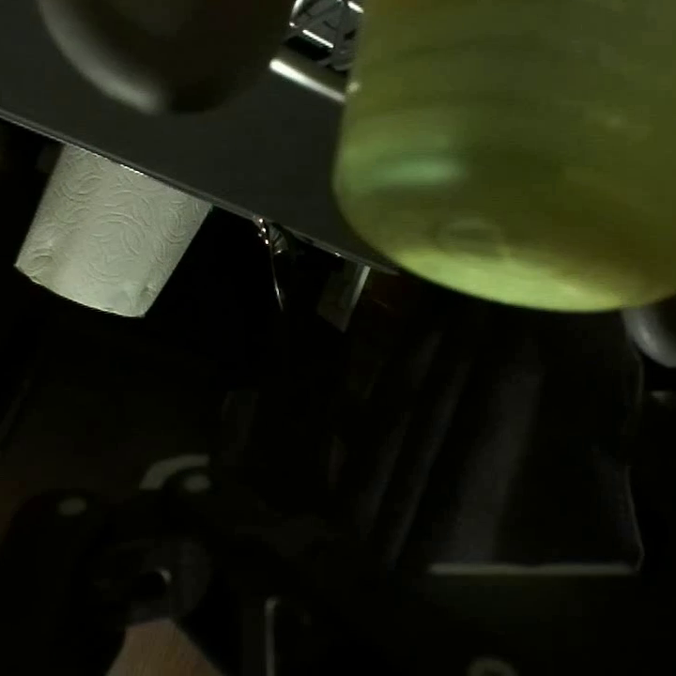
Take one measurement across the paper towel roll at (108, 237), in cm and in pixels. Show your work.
Actual size ≈ 12.8 cm
Edge pixels: (38, 207), (175, 267)
Apparent size = √((175 - 38)² + (267 - 207)²) = 150 px
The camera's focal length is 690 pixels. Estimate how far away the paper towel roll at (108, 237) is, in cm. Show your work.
Depth = focal length · actual size / apparent size = 690 · 12.8 / 150 = 58.9 cm
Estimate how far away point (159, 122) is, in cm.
42.3
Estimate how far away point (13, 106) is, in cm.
39.4
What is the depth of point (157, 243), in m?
0.617
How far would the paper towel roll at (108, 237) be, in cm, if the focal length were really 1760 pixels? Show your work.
Depth = focal length · actual size / apparent size = 1760 · 12.8 / 150 = 150.2 cm
